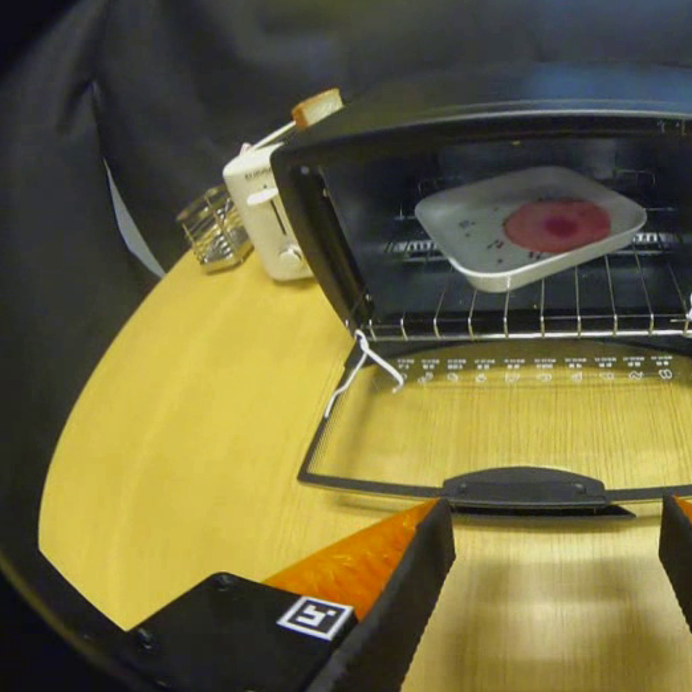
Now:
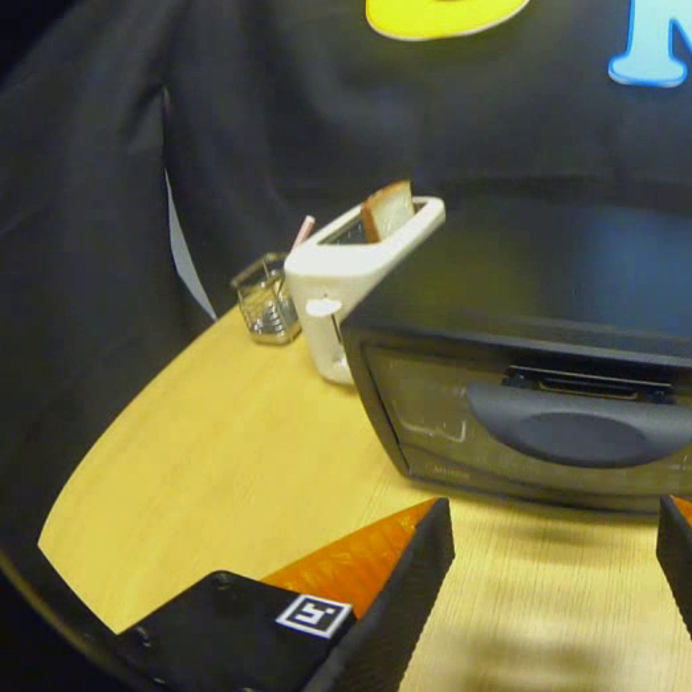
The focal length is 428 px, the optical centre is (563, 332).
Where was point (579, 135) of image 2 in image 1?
[498, 32]
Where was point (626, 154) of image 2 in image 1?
[547, 43]
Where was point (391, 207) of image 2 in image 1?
[321, 109]
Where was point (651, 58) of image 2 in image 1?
out of view
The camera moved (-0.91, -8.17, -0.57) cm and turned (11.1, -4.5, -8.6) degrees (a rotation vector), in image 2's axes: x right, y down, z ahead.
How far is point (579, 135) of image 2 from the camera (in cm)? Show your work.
Same point in image 1: (498, 32)
Lens distortion: too large to triangulate
Depth ≈ 58.1 cm
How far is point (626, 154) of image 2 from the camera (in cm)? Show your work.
Same point in image 1: (547, 43)
Lens distortion: too large to triangulate
Depth ≈ 59.2 cm
